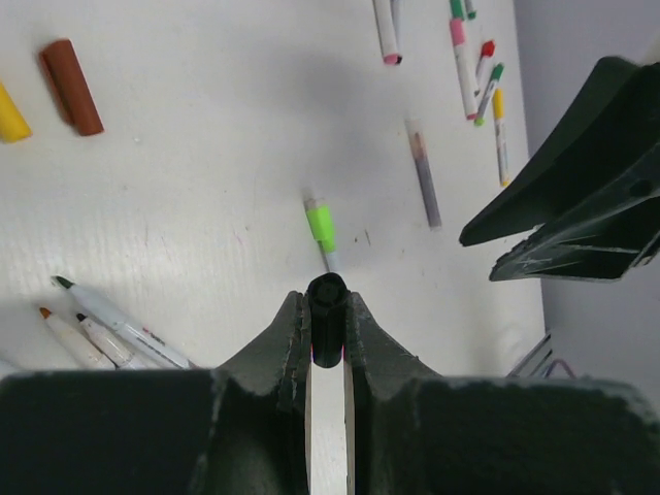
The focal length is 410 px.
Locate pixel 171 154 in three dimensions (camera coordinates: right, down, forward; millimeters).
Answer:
(-89, -55, 226)

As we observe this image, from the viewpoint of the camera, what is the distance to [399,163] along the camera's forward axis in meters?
0.40

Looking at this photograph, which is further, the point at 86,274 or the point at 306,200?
the point at 306,200

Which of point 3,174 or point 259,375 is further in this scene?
point 3,174

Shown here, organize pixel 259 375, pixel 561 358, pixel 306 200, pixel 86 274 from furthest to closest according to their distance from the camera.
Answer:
pixel 561 358 > pixel 306 200 > pixel 86 274 > pixel 259 375

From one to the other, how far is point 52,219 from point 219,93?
0.402 feet

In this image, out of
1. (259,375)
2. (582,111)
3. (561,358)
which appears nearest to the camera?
(259,375)

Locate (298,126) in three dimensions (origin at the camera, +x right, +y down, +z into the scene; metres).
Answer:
(-0.024, -0.093, 0.299)

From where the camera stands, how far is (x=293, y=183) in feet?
0.96

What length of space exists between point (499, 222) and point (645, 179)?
0.07 meters

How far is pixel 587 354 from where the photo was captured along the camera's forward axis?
72.6 centimetres

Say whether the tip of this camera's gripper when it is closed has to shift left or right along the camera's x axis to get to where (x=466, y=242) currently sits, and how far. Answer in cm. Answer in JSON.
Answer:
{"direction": "right", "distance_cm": 8.2}

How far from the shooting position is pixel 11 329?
0.17 metres

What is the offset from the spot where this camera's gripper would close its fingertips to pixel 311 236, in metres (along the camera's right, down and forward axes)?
(-0.014, -0.029, 0.154)

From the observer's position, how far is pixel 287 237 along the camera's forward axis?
285mm

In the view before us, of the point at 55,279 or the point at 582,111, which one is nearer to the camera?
the point at 55,279

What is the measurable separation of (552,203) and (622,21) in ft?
1.97

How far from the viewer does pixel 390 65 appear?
394mm

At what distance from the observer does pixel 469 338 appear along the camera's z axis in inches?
19.49

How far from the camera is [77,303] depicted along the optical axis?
7.38 inches

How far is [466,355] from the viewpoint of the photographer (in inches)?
19.13

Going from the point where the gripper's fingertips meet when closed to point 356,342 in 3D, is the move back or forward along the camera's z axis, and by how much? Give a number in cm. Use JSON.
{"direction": "back", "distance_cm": 5.5}

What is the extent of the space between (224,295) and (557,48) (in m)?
0.73

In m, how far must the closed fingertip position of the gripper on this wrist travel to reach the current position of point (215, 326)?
0.12

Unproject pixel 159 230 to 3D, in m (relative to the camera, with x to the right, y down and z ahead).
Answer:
(-0.093, -0.011, 0.218)

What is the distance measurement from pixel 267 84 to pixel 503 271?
19.7cm

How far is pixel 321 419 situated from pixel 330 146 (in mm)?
211
